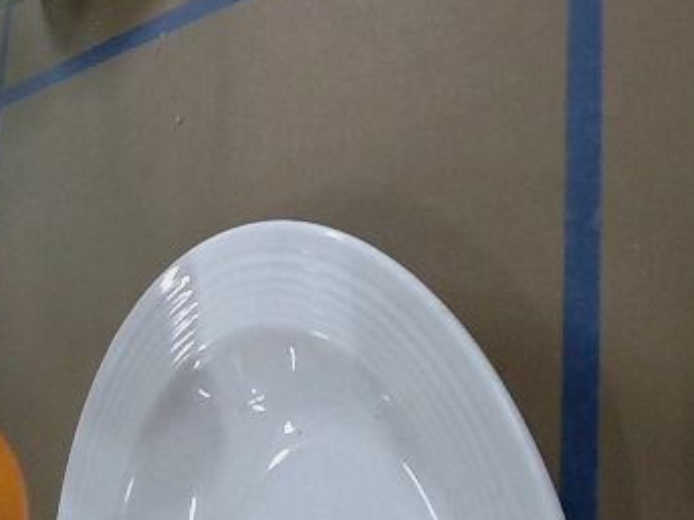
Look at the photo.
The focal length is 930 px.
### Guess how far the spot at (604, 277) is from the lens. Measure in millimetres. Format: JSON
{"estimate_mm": 219}

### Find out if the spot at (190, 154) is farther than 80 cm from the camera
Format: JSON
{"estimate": false}

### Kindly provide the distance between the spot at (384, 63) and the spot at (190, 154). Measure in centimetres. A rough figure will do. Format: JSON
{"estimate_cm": 11}

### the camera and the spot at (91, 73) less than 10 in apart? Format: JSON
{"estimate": false}

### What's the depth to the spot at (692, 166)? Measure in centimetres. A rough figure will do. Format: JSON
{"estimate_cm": 21}

